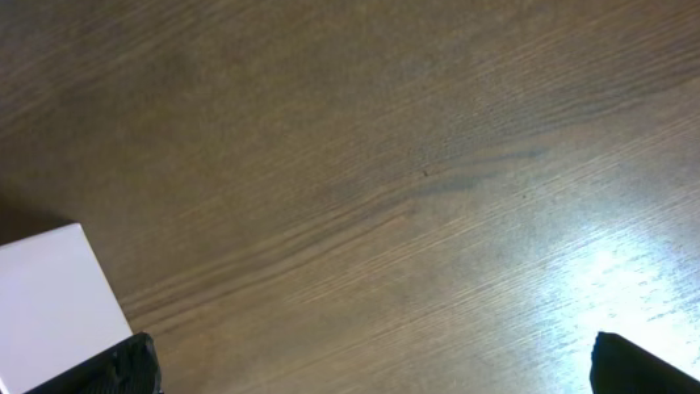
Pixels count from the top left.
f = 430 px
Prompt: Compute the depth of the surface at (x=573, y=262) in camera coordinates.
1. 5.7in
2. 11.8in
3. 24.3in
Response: 2.

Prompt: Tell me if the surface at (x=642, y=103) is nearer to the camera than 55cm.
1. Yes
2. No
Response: 1.

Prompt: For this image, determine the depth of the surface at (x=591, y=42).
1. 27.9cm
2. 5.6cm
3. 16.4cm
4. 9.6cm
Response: 1.

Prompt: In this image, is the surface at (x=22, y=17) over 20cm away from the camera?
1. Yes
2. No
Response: 1.

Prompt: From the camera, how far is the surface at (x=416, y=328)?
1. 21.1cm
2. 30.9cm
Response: 2.

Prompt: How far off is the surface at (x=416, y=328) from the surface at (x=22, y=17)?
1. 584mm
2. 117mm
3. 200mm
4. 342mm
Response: 4.

